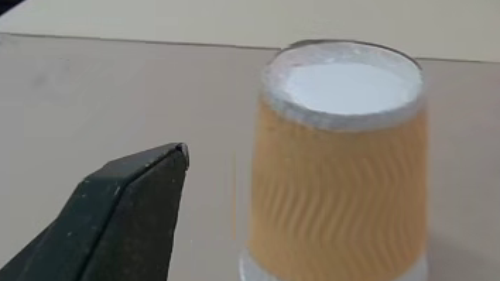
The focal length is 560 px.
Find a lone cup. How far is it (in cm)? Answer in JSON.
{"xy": [339, 191], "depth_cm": 16.8}
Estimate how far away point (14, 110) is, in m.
0.311
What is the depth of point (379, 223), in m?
0.177
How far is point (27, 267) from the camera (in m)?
0.064
